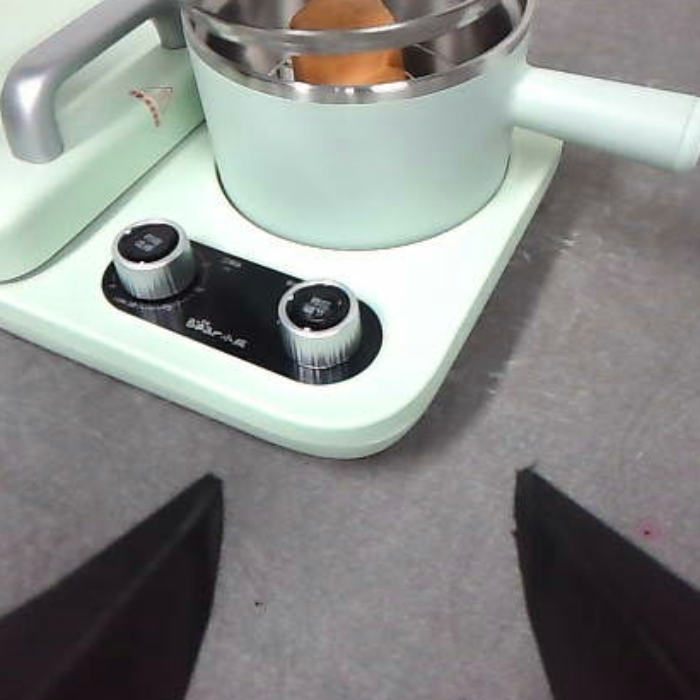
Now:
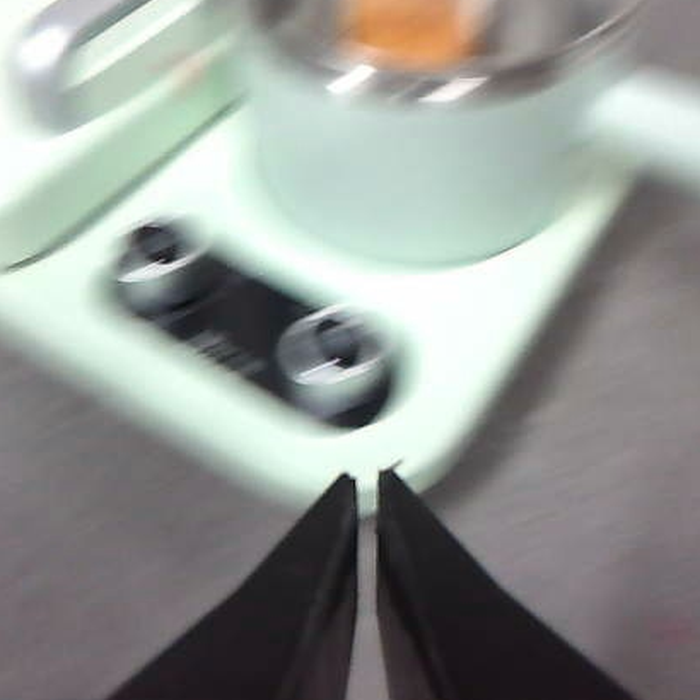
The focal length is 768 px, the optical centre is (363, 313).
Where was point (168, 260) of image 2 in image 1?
[156, 257]
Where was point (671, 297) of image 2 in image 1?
[610, 260]
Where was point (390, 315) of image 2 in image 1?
[358, 288]
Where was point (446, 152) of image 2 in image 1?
[391, 137]
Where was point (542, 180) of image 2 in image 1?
[478, 158]
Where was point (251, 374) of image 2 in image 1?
[244, 346]
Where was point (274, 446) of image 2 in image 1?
[266, 405]
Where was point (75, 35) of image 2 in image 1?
[52, 76]
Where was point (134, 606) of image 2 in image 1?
hidden
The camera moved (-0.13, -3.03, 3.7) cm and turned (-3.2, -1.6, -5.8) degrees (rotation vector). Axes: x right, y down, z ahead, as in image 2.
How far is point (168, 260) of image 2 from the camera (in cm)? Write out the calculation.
In image 1: (156, 257)
Lens distortion: small
Corrected for the turn = (156, 257) rotated by (3.2, 1.6, 5.8) degrees = (186, 195)
Parallax in y = 195 − 260 = -65 px
Pixels from centre = 195 − 313 = -118 px
Depth = (focal length × move down − pixels from centre × move ahead) ÷ parallax = (768 × (-3.03) − (-118) × 3.7) ÷ (-65) = (-2327.04 − (-436.6)) ÷ (-65) = -1890.44 ÷ (-65) = 29.1 cm
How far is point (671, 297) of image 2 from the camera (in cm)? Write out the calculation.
In image 1: (610, 260)
Lens distortion: small
Corrected for the turn = (610, 260) rotated by (3.2, 1.6, 5.8) degrees = (641, 243)
Parallax in y = 243 − 297 = -54 px
Pixels from centre = 243 − 313 = -70 px
Depth = (focal length × move down − pixels from centre × move ahead) ÷ parallax = (768 × (-3.03) − (-70) × 3.7) ÷ (-54) = (-2327.04 − (-259)) ÷ (-54) = -2068.04 ÷ (-54) = 38.3 cm
